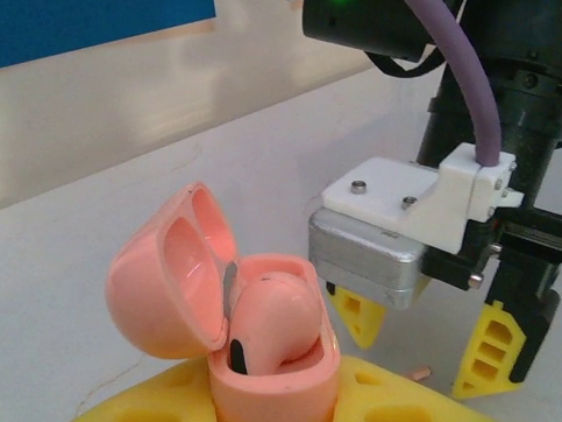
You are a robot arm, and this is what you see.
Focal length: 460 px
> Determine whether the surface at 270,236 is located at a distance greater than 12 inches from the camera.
Yep
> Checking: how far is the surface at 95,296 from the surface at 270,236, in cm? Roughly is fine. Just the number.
14
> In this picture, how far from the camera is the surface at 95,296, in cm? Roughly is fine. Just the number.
34
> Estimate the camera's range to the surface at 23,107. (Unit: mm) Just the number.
474
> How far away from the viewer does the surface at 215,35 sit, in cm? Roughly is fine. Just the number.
60
